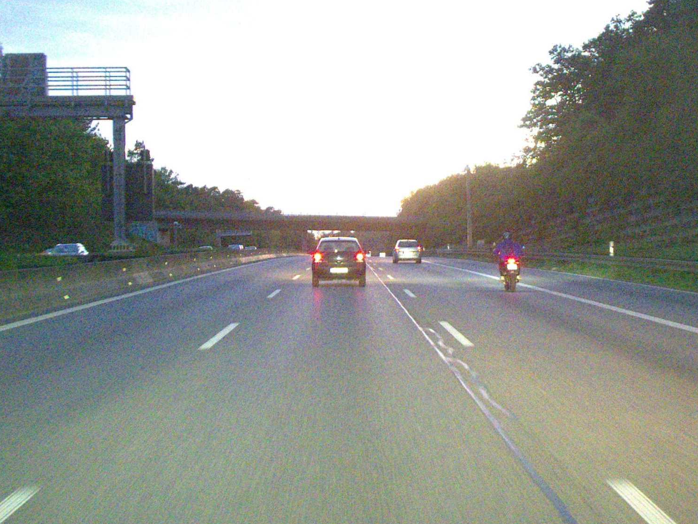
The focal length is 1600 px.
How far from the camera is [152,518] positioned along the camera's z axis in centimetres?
848

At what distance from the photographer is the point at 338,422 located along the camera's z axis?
494 inches

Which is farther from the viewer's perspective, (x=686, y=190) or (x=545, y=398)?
(x=686, y=190)

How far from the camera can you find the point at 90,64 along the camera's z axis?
182 feet

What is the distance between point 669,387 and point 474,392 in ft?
6.52

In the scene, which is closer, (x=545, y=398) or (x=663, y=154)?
(x=545, y=398)

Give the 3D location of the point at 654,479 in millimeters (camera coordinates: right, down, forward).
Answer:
(1879, 1325, 9851)

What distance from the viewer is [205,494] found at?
30.3 ft

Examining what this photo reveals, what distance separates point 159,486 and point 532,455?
260 centimetres

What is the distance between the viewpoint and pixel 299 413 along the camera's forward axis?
13305mm

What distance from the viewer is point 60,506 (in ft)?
28.9

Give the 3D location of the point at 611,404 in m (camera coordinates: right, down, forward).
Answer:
(2.30, 1.24, 14.04)

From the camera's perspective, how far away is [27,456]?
35.3ft

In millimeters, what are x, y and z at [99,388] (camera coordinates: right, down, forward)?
(-2403, 1205, 15463)

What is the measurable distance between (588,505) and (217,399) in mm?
5966

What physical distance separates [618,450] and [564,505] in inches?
89.9

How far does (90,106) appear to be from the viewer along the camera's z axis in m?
55.7

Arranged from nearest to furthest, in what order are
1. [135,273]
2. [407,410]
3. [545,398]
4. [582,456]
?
[582,456] < [407,410] < [545,398] < [135,273]

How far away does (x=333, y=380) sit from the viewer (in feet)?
53.3

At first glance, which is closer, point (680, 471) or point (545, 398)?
point (680, 471)

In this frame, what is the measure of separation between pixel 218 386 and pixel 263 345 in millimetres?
5478

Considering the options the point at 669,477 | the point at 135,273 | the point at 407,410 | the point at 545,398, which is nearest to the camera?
the point at 669,477

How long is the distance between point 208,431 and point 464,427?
6.45ft
